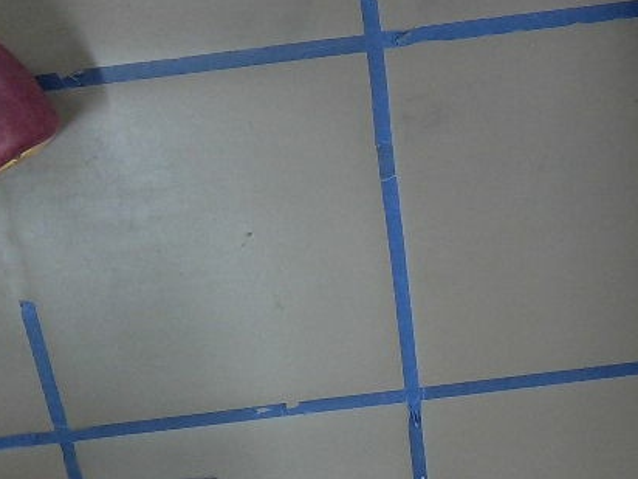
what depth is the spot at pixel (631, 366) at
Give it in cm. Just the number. 48.5
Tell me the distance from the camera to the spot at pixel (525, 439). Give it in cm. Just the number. 50.6
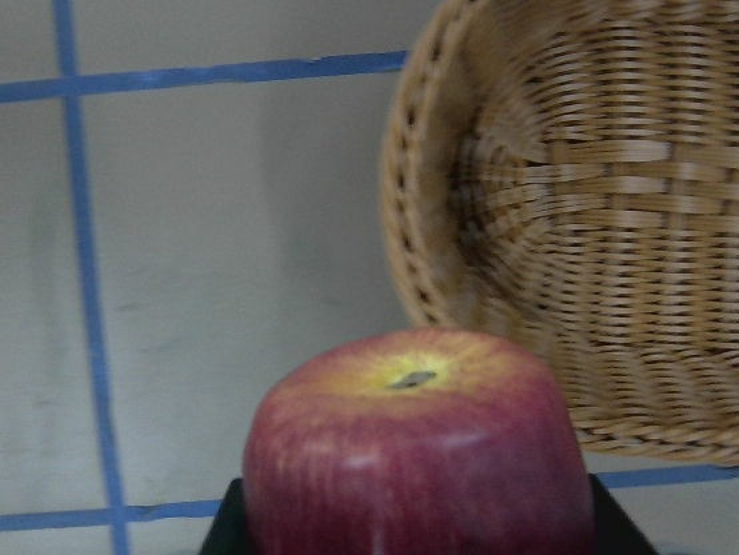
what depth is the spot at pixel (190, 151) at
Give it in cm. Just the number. 32.2
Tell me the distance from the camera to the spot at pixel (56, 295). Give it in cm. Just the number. 33.2
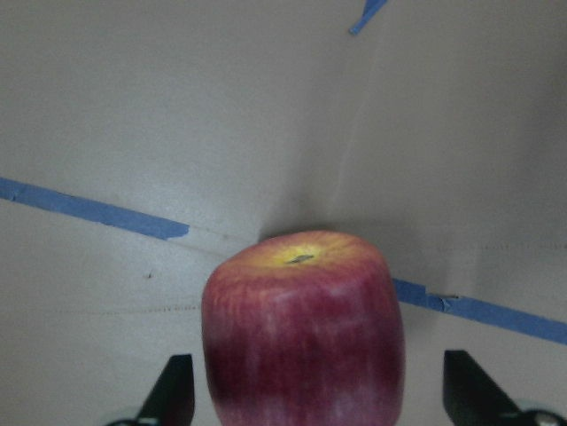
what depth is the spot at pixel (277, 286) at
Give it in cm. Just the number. 12.7
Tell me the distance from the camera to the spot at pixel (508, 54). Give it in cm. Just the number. 16.0
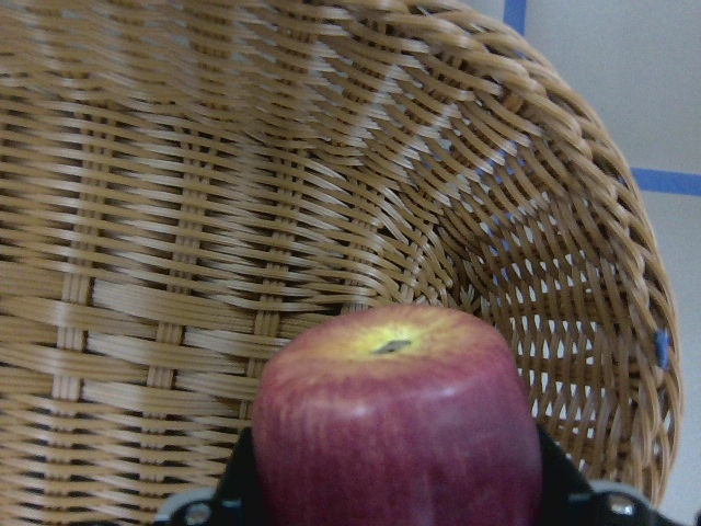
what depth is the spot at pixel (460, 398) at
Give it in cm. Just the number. 12.1
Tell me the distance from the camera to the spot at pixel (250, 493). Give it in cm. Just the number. 12.6
